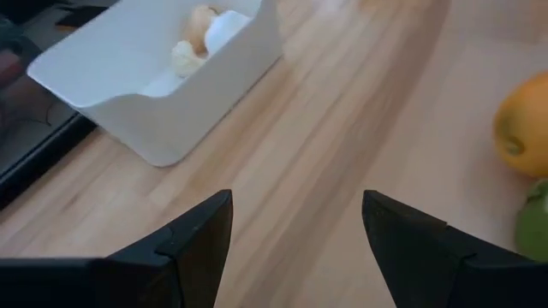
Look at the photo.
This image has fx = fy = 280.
Question: The point at (486, 83) further away than the point at (128, 26)?
Answer: no

Question: What's the distance from my viewpoint to the point at (419, 253)? (Unit: millimetres) Leave out the unit.
Answer: 72

Question: Quick check: how far is the point at (128, 26) from the point at (126, 218)? (Unit: millimetres) Leave out the unit.
Answer: 189

Question: If I'm looking through this camera, how far away is the point at (15, 112)? (Unit: millimetres) Leave out the unit.
Answer: 2071

Question: How far off is the point at (126, 218) from whoever took this picture? (Unit: millimetres) Leave out the unit.
Answer: 214

Question: Please tell me the depth of the point at (99, 20) as seen from the camera. (Unit: millimetres) Leave out the unit.
Answer: 254

Question: The point at (15, 112) and the point at (99, 20): distance? (Unit: millimetres) Leave out the unit.
Answer: 2564

Question: what is distance of the point at (396, 203) to the camera
(Unit: millimetres) Leave out the unit.
Answer: 92

